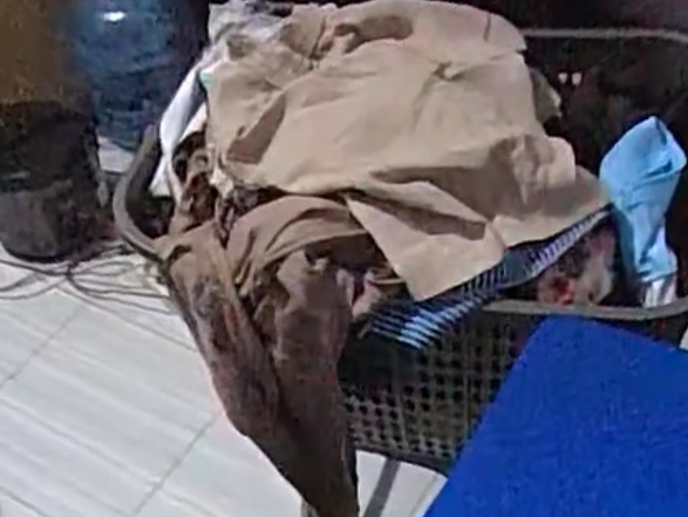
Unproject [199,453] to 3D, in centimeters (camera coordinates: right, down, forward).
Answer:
(-24.7, 33.3, 159.9)

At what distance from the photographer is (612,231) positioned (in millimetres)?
839

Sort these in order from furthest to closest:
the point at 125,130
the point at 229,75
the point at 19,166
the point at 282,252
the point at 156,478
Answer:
the point at 125,130, the point at 19,166, the point at 156,478, the point at 229,75, the point at 282,252

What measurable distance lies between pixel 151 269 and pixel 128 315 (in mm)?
129

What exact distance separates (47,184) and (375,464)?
946mm

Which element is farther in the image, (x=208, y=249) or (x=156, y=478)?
(x=156, y=478)

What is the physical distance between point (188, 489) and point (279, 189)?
34.41 inches

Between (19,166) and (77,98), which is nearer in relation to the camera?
(19,166)

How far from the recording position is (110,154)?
2.230 meters

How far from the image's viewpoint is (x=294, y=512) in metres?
1.524

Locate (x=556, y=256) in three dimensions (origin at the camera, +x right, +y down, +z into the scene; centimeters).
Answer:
(18.2, -0.2, 79.9)

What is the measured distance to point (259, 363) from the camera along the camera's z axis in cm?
83.6

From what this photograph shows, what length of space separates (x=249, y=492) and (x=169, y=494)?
0.134 metres

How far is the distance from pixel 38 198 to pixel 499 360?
1357 mm

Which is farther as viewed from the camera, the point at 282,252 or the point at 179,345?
the point at 179,345

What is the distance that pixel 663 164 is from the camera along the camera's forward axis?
2.776 ft

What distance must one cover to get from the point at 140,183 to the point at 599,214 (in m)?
0.451

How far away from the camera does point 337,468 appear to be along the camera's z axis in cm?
90.5

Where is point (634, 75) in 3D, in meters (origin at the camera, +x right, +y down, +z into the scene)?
(0.305, -0.193, 0.985)

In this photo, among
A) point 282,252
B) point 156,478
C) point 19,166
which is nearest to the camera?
point 282,252

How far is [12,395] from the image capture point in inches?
68.73

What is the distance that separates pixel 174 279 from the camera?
0.810 metres

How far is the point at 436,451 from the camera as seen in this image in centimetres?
104.1
